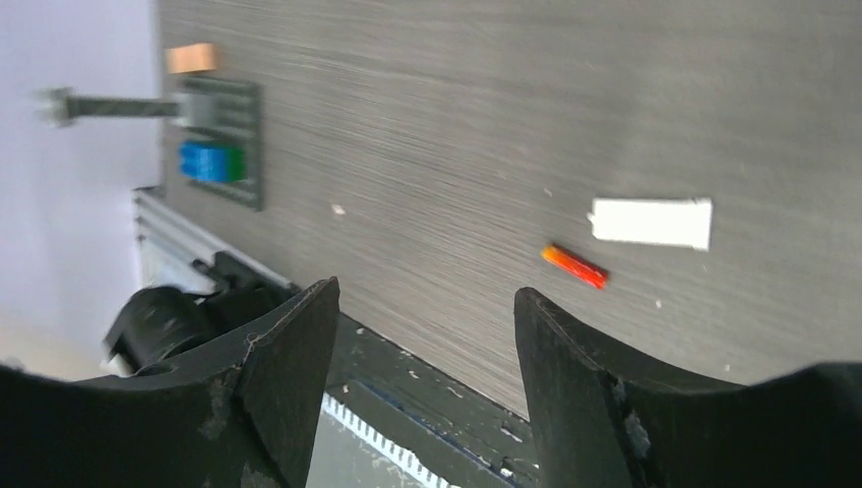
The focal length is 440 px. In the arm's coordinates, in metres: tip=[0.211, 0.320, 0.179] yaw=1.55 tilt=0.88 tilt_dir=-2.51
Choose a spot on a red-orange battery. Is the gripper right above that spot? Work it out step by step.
Red-orange battery: at (558, 256)
Going straight down, the gripper lands at: (581, 226)
Offset right in the picture ≈ -0.012 m
Offset up in the picture ≈ -0.019 m
Picture right, in the arm's axes = (cos(yaw), sin(yaw)) = (cos(1.55), sin(1.55)) = (0.021, 1.000)
Picture up, in the arm's axes = (-sin(yaw), cos(yaw)) = (-1.000, 0.021)
Move = offset right × picture right + offset up × picture up = -0.012 × (0.021, 1.000) + (-0.019) × (-1.000, 0.021) = (0.019, -0.012) m
Target = tip + move = (0.211, 0.320) + (0.019, -0.012) = (0.230, 0.308) m
Distance to move = √(0.019² + (-0.012)²) = 0.022 m
Lined up (within 0.02 m)? 0.022 ≥ 0.02, so no
